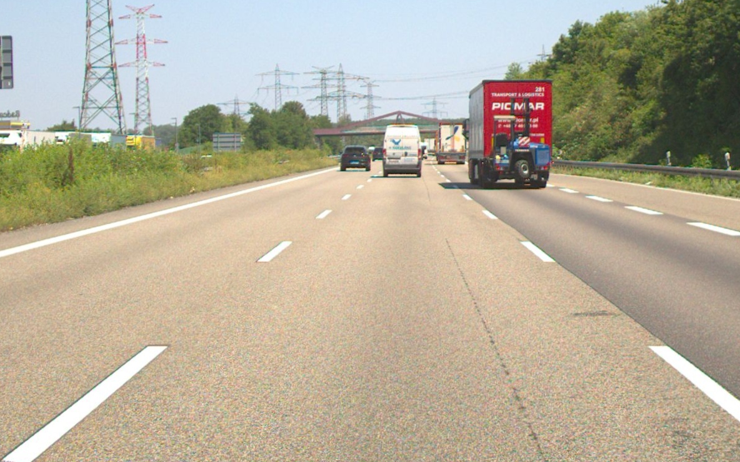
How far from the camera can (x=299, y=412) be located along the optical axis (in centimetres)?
1230

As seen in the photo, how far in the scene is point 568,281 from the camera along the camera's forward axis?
77.7 feet

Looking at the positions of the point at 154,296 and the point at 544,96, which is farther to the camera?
the point at 544,96

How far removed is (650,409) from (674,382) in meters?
1.45

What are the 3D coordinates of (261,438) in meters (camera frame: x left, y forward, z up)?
(0.56, 11.15, -1.07)

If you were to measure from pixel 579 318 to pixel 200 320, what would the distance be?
329 centimetres

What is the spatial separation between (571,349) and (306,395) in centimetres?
335

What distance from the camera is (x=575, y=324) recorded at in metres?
18.2

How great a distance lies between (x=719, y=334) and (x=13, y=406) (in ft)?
22.0

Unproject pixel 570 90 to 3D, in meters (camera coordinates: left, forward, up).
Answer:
(-7.33, 77.79, 5.09)

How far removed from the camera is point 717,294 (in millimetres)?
21389

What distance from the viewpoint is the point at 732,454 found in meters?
10.5

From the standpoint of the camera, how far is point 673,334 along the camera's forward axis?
17.2 m

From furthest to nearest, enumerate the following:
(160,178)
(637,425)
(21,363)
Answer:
(160,178) > (21,363) > (637,425)

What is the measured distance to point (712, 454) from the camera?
1056 centimetres

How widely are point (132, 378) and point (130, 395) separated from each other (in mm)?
791

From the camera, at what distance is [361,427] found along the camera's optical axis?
38.0ft

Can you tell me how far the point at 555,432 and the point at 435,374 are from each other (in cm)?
270

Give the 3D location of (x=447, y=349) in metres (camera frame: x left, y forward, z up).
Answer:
(-0.58, 15.83, -0.87)

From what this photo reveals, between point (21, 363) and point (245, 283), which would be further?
point (245, 283)

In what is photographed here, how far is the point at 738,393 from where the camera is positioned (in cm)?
1317

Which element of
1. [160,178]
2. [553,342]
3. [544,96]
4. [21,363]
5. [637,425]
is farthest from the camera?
[544,96]

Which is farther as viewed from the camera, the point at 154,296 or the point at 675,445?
the point at 154,296
